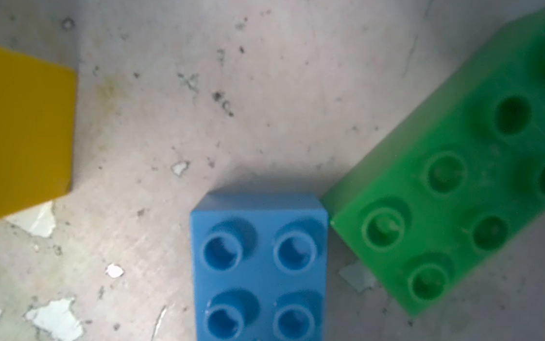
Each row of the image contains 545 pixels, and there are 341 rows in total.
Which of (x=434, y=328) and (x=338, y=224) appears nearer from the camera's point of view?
(x=338, y=224)

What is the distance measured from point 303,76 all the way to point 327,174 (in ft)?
0.084

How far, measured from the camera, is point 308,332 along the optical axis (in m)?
0.075

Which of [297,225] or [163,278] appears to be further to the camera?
[163,278]

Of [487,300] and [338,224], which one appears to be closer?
[338,224]

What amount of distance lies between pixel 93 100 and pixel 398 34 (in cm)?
8.3

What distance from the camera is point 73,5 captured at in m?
0.086

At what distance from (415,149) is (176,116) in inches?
2.37

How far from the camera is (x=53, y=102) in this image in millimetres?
78

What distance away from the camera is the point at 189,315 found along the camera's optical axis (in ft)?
0.317

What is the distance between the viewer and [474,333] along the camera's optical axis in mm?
102

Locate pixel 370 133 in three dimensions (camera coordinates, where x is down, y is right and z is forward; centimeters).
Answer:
(-0.9, 2.7, 9.4)

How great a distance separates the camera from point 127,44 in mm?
88

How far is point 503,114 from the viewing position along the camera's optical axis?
0.244 ft

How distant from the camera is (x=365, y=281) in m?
0.098

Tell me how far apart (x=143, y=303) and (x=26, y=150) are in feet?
0.170

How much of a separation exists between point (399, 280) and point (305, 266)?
0.023 metres

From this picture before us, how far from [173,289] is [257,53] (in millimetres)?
68

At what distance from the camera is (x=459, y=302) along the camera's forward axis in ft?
0.329

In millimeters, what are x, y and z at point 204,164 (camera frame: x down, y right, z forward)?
(-1, -19, 92)

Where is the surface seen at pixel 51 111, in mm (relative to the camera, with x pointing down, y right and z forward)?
(-13, -53, 77)
